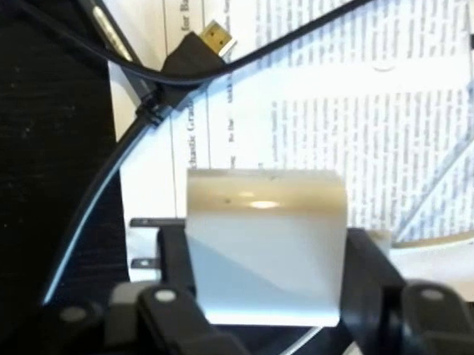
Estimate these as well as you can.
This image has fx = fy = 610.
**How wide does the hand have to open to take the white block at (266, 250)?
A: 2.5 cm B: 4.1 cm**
B

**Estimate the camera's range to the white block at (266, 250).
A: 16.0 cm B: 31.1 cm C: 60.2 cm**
A

